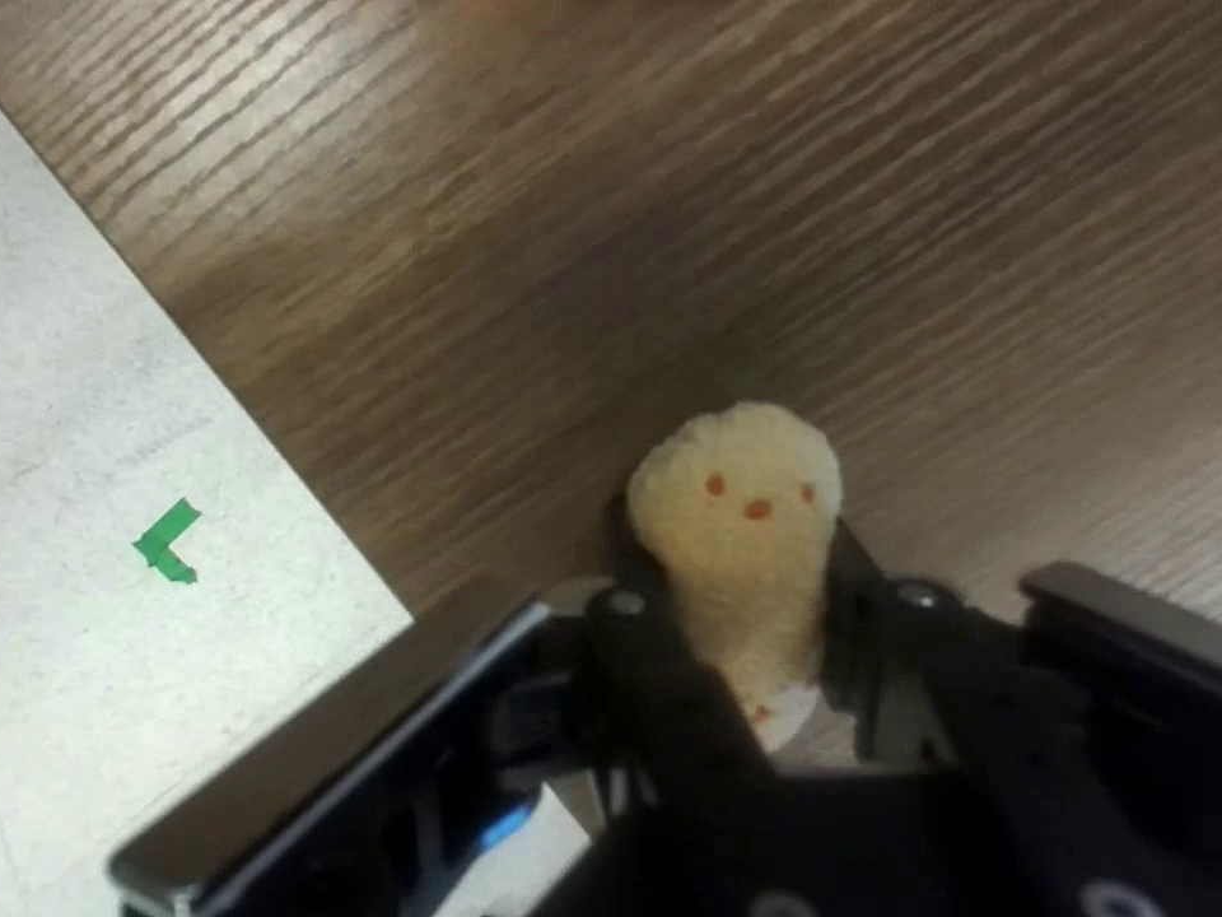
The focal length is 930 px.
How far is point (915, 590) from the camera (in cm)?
13.9
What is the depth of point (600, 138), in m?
0.156
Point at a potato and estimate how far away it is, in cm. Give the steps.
Pixel: (741, 547)
Opposite edges: (693, 419), (823, 660)
Span in the image = √((823 - 693)² + (660 - 419)²) = 274 px
True span ≈ 4.6 cm
Distance = focal length × true span / span in the image = 930 × 4.6 / 274 = 15.6 cm
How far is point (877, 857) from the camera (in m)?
0.084
